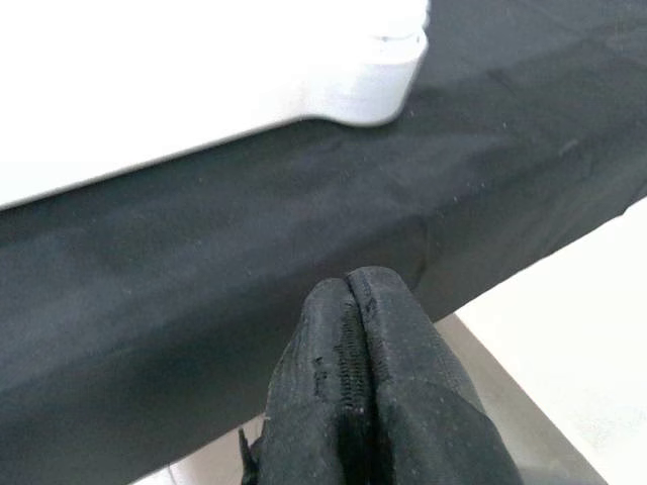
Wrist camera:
<question>What distance is the point at (60, 176) from the camera at?</question>
<answer>7.8 inches.</answer>
<question>Which is closer to where the photo was taken from, the point at (40, 314) or the point at (155, 168)?</question>
<answer>The point at (40, 314).</answer>
<question>Need depth of the point at (106, 265) from the camera.</question>
<answer>7.3 inches.</answer>
<question>farther from camera: the point at (468, 171) or the point at (111, 212)?</question>
<answer>The point at (468, 171).</answer>
<question>The point at (348, 226): more than 17 inches from the lens or not? True or false?</question>
<answer>False.</answer>
<question>Estimate how far the point at (111, 212) lies from the point at (468, 171) in the physical scene.</question>
<answer>7.9 inches.</answer>
